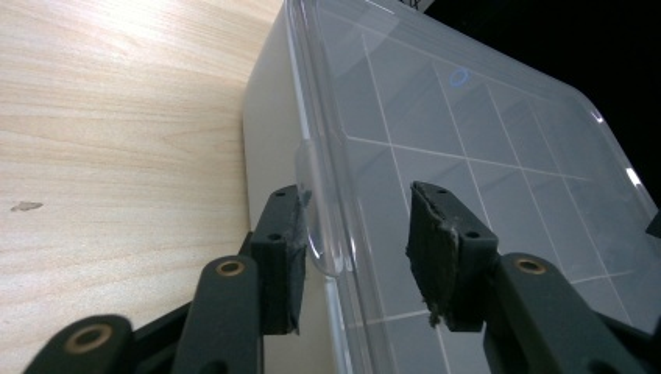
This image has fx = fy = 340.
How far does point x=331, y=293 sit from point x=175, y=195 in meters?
About 0.115 metres.
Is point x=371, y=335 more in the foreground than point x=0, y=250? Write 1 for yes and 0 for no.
1
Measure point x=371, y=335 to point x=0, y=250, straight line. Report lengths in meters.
About 0.137 metres.
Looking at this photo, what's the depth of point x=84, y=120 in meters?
About 0.153 metres.
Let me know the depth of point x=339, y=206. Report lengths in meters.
About 0.085 metres.
